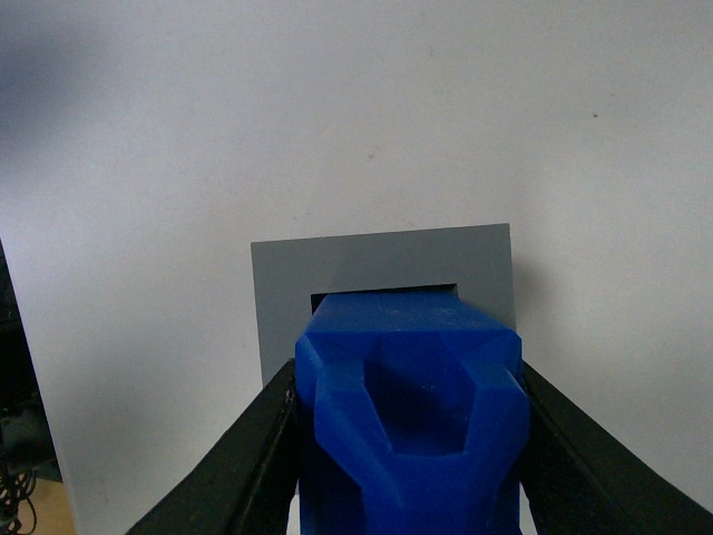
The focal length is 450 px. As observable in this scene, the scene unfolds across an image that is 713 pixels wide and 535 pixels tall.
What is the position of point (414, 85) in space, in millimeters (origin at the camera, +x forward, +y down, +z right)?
(234, -99, 31)

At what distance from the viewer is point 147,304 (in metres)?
0.235

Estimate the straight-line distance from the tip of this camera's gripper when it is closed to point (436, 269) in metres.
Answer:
0.057

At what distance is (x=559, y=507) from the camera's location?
74 millimetres

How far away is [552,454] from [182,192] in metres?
0.217

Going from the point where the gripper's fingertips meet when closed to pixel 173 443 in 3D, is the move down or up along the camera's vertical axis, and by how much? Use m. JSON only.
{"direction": "down", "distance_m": 0.068}

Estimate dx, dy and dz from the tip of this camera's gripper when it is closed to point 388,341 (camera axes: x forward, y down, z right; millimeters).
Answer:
(-12, -9, -2)

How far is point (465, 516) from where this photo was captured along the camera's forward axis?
0.065 metres

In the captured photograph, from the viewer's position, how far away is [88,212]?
0.236 m

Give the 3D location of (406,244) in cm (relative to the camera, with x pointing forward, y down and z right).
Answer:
(14.8, -0.9, 1.6)

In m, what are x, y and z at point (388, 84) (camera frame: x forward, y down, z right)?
(0.234, -0.100, 0.017)

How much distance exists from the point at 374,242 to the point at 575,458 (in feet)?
0.303

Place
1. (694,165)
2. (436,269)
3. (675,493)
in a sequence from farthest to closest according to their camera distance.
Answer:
(694,165) → (436,269) → (675,493)

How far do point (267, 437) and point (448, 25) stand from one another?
0.235 meters

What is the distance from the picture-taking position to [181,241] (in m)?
0.235

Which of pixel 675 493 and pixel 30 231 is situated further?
pixel 30 231

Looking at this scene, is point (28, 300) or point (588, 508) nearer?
point (588, 508)

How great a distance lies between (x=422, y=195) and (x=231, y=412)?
15.3 centimetres

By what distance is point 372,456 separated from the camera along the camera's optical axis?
0.067m

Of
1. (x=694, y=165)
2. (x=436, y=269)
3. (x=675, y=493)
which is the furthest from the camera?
(x=694, y=165)

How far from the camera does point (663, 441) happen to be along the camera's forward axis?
9.12 inches

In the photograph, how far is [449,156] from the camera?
0.233m

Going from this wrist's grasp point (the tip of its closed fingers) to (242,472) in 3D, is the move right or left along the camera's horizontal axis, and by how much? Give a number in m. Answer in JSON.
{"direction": "left", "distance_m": 0.025}

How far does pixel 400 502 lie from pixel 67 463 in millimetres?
246

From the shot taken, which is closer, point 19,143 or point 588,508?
point 588,508

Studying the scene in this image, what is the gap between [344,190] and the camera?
23.4 cm

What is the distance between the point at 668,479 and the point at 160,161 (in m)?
0.317
